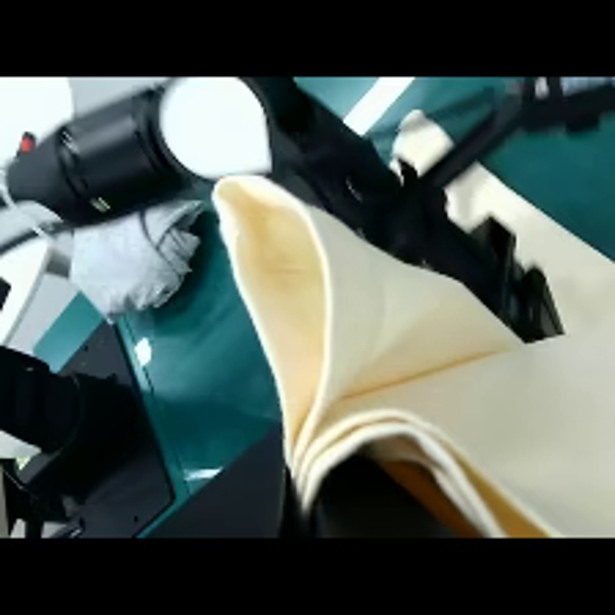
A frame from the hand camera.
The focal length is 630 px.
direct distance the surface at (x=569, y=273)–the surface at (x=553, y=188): 7.0 centimetres.
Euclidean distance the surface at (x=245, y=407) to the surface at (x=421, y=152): 28.6 centimetres.
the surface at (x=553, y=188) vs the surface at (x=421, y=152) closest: The surface at (x=553, y=188).
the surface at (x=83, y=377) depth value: 70.4 centimetres.
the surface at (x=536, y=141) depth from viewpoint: 48.1 centimetres.
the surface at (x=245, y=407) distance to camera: 62.1 centimetres.
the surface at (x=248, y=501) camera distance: 11.5 centimetres.
